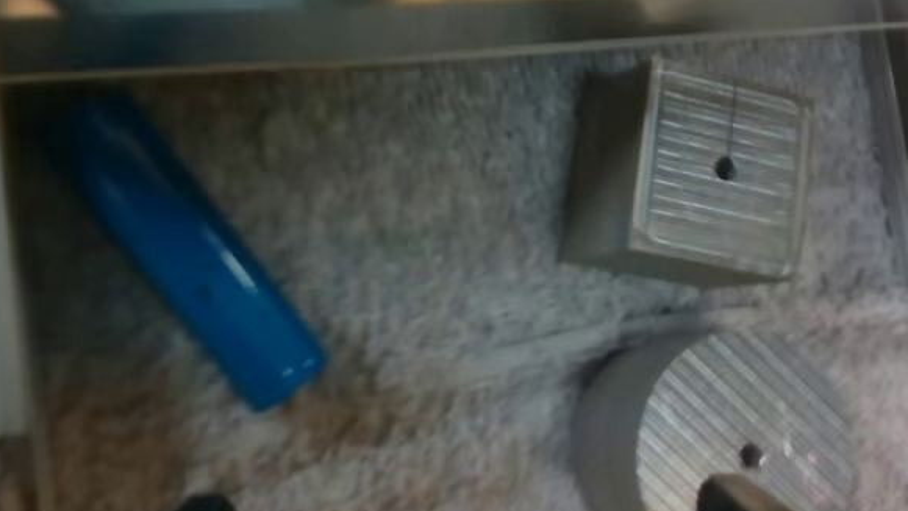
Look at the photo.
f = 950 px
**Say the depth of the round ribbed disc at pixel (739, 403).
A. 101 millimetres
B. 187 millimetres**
B.

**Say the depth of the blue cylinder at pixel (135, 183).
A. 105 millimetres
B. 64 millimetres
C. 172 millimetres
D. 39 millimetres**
C.

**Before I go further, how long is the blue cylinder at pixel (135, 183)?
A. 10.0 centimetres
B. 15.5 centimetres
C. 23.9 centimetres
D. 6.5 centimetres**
D.

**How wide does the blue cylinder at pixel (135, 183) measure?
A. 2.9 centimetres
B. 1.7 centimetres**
B.

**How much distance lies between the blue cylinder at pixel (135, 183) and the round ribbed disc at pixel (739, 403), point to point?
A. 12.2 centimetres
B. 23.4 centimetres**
A.

